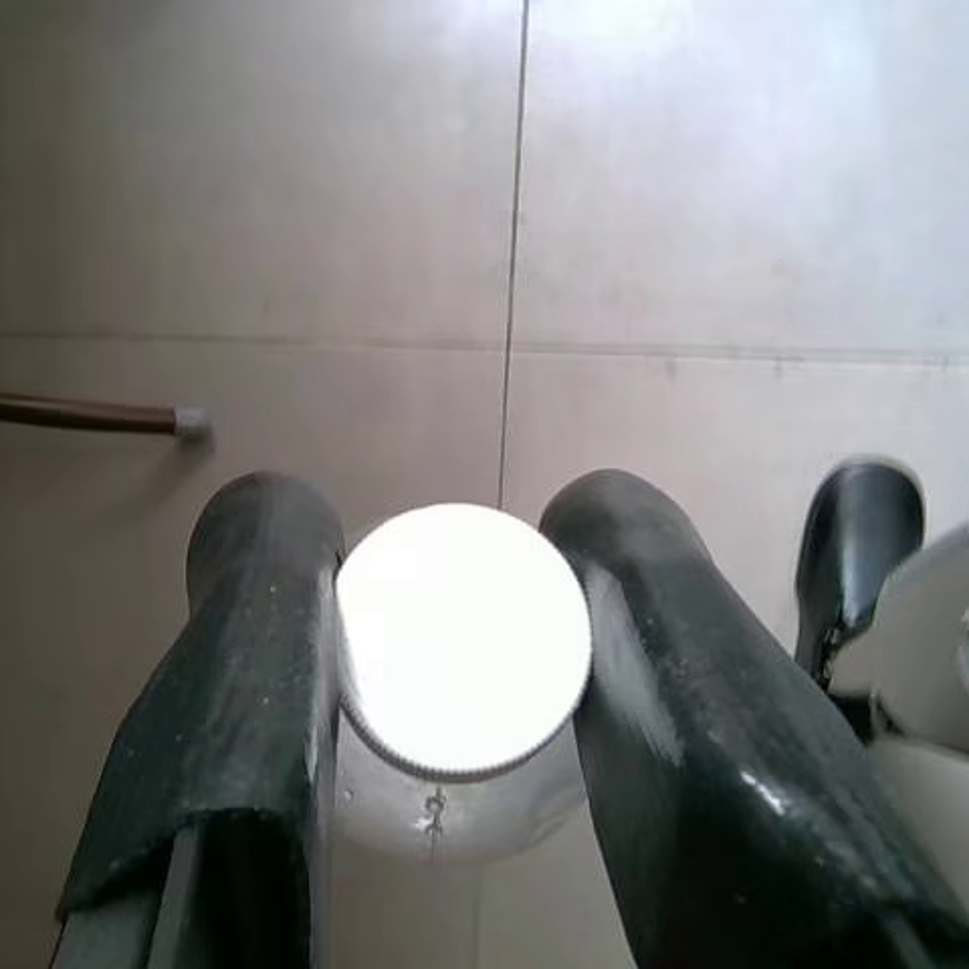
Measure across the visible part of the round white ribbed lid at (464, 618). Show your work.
Real span ≈ 2.8 cm
Edges: (459, 506), (471, 774)
Span in pixels = √((471 - 459)² + (774 - 506)²) = 268 px
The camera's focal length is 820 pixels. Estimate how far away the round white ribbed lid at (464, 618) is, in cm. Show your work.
Distance from the camera = focal length · real span / span in pixels = 820 · 2.8 / 268 = 8.6 cm
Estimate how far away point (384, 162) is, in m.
0.627
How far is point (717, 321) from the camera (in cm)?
59.0
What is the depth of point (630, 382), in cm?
61.0
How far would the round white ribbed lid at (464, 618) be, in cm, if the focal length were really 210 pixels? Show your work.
Distance from the camera = focal length · real span / span in pixels = 210 · 2.8 / 268 = 2.2 cm
